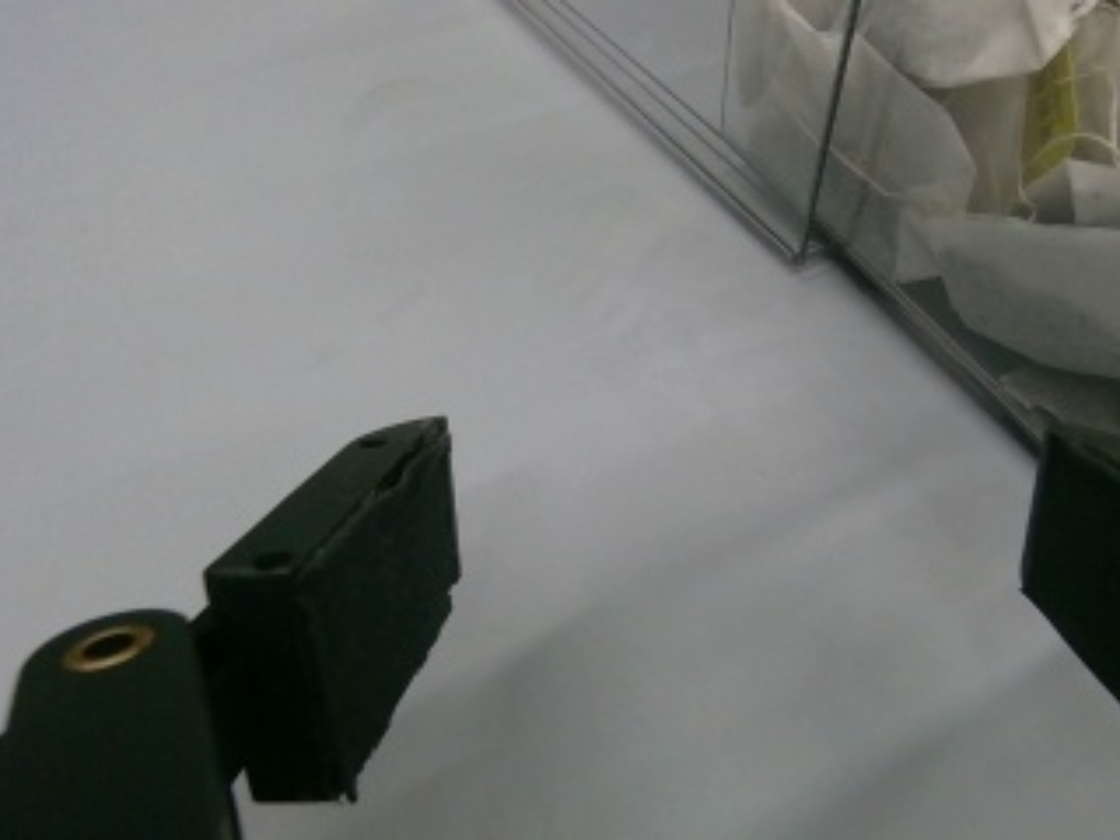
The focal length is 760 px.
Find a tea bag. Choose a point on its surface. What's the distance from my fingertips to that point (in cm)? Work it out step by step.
Where the fingertips would meet: pixel (729, 470), depth ≈ 11.4 cm
Tea bag: pixel (960, 43), depth ≈ 12.2 cm
Forward = object depth − fingertip depth = 12.2 − 11.4 = 0.8 cm
Right of the fingertips ≈ 3.8 cm
Down from the fingertips ≈ -6.9 cm
Total distance = √(forward² + right² + down²) = √(0.8² + 3.8² + (-6.9)²) = 7.9 cm
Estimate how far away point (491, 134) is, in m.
0.197
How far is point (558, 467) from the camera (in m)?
0.136
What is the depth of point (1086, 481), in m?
0.079
